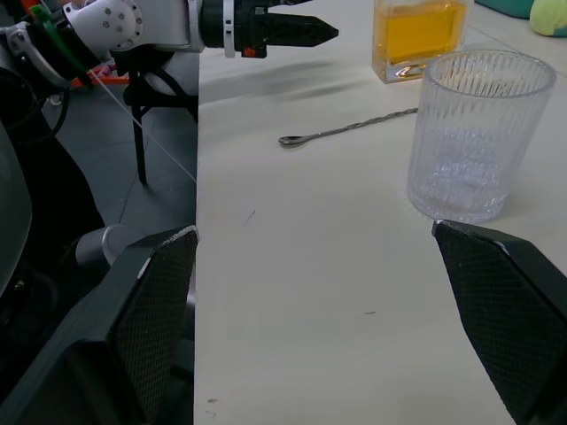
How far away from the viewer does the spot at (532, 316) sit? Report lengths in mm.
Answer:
approx. 64 mm
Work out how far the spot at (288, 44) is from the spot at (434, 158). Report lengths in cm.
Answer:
approx. 22.6 cm
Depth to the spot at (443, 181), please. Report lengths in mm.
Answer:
approx. 228 mm
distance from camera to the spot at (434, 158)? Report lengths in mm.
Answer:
approx. 222 mm
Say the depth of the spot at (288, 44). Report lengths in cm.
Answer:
approx. 37.0 cm
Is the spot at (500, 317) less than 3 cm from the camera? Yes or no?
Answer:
no
